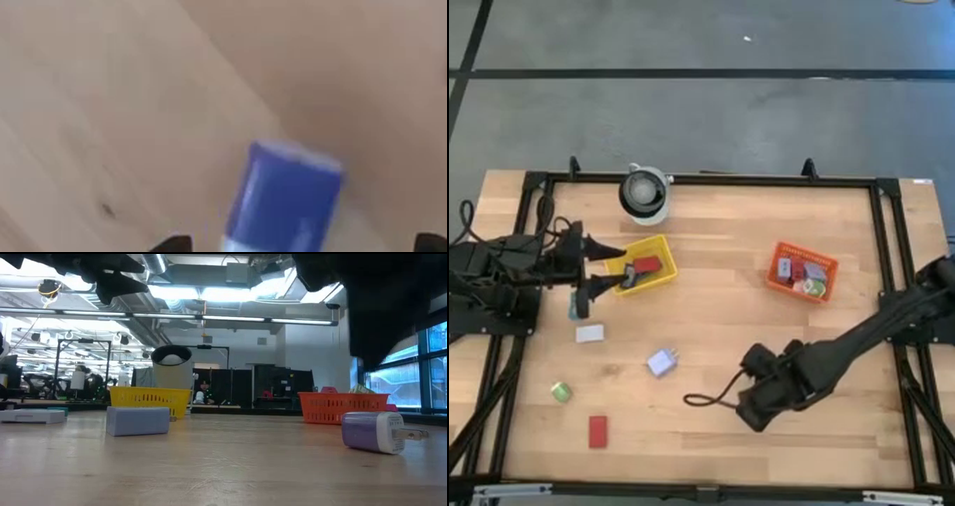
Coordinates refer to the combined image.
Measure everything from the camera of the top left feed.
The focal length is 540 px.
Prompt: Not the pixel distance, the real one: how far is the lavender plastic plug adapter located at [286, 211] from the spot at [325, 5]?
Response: 65 millimetres

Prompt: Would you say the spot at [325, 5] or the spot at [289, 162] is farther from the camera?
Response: the spot at [325, 5]

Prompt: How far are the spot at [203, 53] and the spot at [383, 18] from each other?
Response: 56 millimetres

